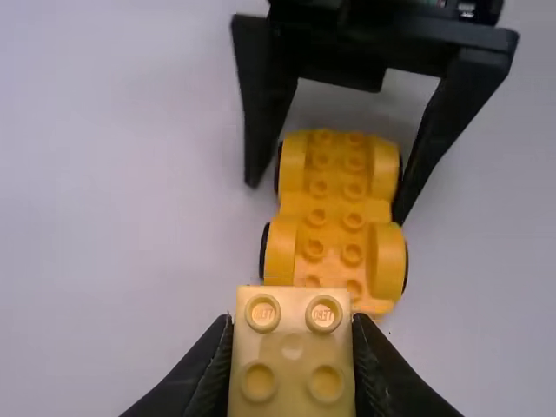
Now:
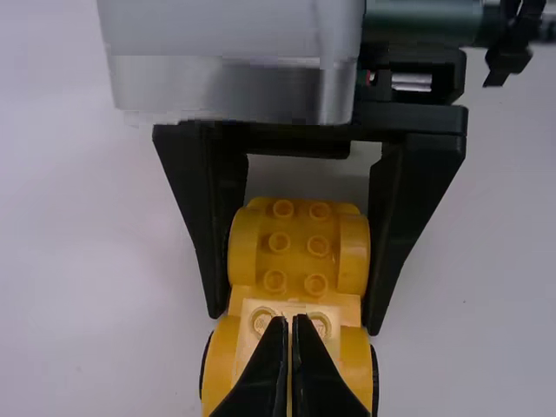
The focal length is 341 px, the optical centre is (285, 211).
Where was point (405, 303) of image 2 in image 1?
[430, 235]
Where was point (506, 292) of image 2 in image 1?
[525, 251]
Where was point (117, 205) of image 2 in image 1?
[210, 108]
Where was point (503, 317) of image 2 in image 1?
[515, 269]
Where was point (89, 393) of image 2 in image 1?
[160, 229]
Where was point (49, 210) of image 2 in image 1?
[157, 100]
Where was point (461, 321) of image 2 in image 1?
[477, 261]
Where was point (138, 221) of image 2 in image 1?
[224, 123]
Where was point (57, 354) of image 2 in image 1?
[143, 197]
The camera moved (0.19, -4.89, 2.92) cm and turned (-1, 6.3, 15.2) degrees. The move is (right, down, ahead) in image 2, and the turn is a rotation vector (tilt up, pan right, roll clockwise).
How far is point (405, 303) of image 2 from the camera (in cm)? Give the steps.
Match in image 1: (430, 235)
Lens distortion: small
Without the rotation = (430, 235) rotated by (1, -6.3, -15.2) degrees = (388, 196)
Parallax in y = 196 - 303 = -107 px
Pixels from centre = 196 - 211 = -15 px
Depth = (focal length · move down - pixels from centre · move ahead) / parallax = (341 · (-4.89) - (-15) · 2.92) / (-107) = (-1667.49 - (-43.8)) / (-107) = -1623.69 / (-107) = 15.2 cm
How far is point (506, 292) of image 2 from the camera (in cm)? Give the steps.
Match in image 1: (525, 251)
Lens distortion: small
Without the rotation = (525, 251) rotated by (1, -6.3, -15.2) degrees = (474, 187)
Parallax in y = 187 - 292 = -105 px
Pixels from centre = 187 - 211 = -24 px
Depth = (focal length · move down - pixels from centre · move ahead) / parallax = (341 · (-4.89) - (-24) · 2.92) / (-105) = (-1667.49 - (-70.08)) / (-105) = -1597.41 / (-105) = 15.2 cm
